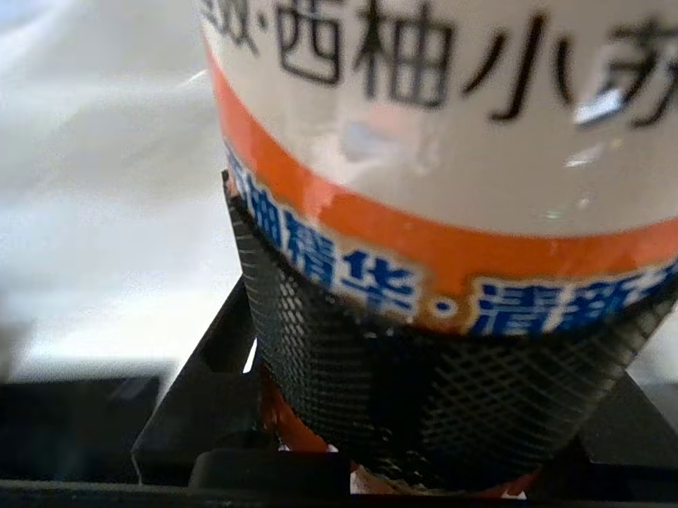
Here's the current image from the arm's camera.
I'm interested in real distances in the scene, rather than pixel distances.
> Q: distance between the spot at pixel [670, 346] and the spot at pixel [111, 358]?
That's roughly 0.714 metres.
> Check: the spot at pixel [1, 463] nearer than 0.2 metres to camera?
no
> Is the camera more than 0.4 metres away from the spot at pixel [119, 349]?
yes
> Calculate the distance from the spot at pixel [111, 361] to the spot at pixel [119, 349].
~0.018 metres
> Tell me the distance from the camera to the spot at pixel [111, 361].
Somewhere near 0.577 metres.
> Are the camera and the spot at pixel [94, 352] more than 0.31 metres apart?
yes
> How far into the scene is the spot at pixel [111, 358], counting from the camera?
Roughly 0.580 metres.
